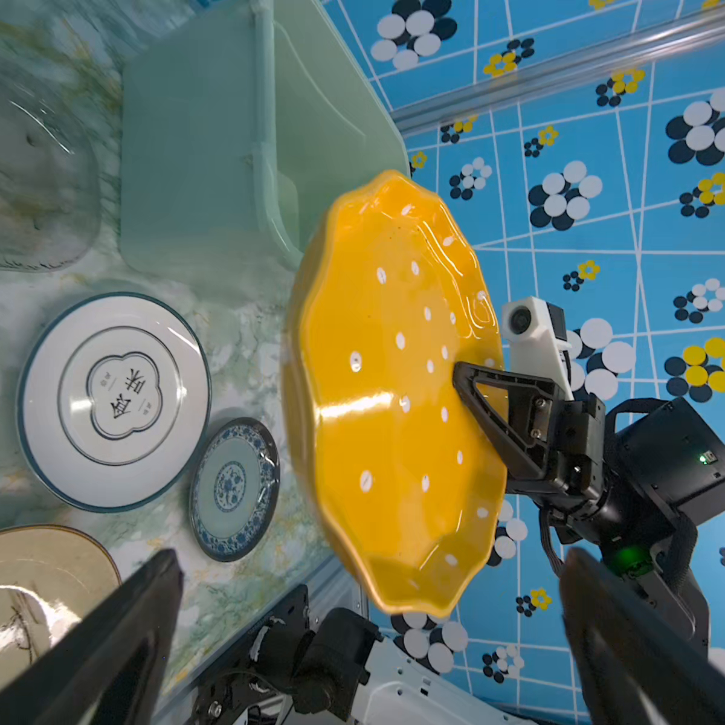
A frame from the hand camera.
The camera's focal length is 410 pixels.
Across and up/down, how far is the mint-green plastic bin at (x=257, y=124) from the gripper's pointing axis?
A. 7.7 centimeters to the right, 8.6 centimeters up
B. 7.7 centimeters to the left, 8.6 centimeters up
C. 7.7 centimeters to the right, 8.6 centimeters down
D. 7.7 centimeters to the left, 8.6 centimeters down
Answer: B
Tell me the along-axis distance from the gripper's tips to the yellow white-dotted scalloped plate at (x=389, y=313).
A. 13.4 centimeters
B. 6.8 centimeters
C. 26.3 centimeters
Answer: A
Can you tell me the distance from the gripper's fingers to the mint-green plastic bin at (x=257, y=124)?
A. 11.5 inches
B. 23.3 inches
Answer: A
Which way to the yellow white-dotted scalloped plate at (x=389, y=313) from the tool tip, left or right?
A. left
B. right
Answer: B
